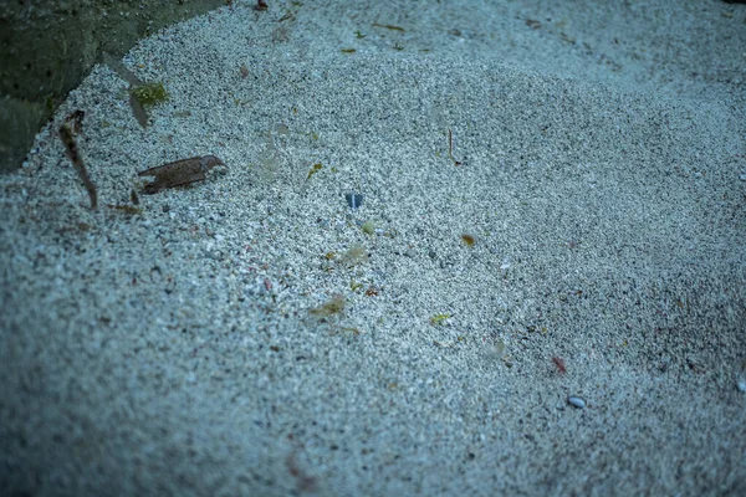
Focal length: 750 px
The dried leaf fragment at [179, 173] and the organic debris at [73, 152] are 63 mm apart.
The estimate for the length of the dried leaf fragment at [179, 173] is 47 mm.
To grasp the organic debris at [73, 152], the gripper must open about 7 mm.
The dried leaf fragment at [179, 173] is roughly 15 mm across.
